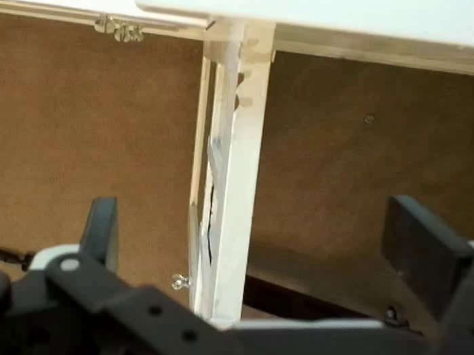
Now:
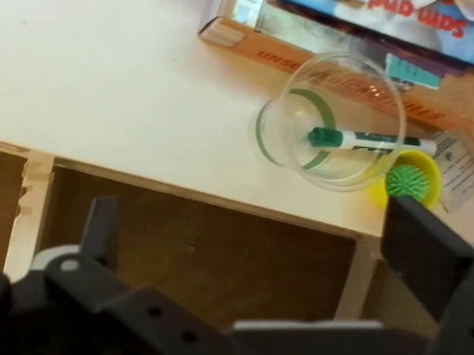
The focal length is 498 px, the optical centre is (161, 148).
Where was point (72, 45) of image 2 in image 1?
out of view
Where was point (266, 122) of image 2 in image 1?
out of view
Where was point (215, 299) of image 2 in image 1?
[400, 170]
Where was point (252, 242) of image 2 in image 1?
[445, 104]
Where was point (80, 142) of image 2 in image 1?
[343, 4]
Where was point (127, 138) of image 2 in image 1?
out of view
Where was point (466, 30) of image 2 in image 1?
out of view
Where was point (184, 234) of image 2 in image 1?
[360, 102]
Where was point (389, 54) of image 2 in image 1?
out of view
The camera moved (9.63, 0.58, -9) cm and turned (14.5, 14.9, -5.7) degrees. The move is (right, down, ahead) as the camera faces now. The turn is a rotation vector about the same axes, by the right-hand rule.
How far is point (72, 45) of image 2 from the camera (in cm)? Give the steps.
Same point in image 1: out of view, so can't triangulate
Depth by eye ~ 41.0 cm
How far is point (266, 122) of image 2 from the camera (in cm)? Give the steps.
Same point in image 1: out of view, so can't triangulate
Depth by eye ~ 44.1 cm
